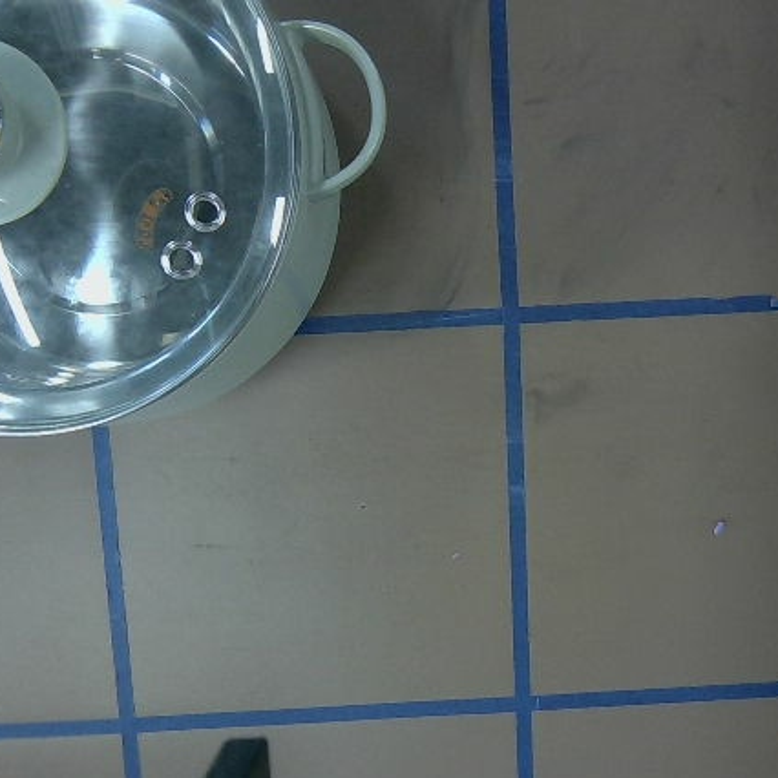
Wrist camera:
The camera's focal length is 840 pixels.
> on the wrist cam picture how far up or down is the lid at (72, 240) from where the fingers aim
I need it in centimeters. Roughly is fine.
13 cm up
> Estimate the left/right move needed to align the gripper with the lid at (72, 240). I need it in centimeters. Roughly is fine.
19 cm left
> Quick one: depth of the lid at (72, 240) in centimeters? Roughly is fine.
40 cm
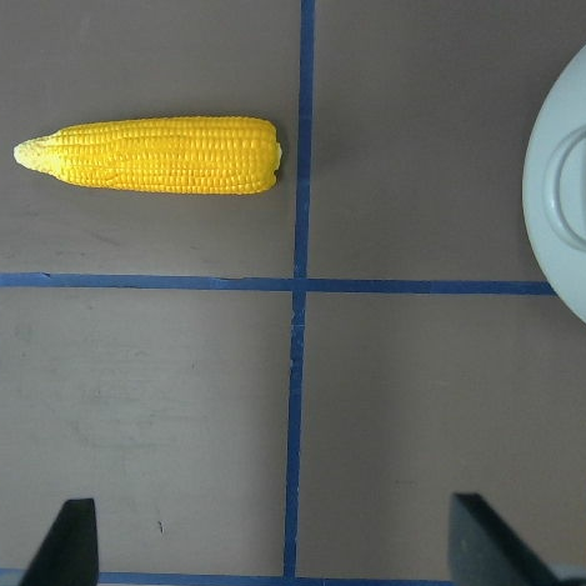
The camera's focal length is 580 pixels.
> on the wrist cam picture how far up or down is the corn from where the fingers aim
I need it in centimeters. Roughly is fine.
13 cm up
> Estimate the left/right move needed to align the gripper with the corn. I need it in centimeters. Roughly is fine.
6 cm left
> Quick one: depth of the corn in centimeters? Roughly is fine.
38 cm
